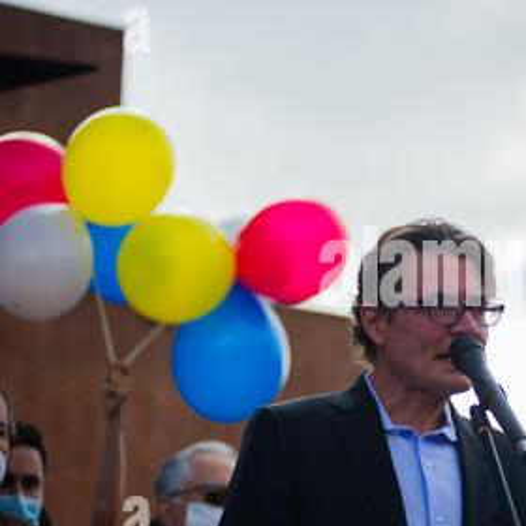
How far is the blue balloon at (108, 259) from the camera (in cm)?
1293.0
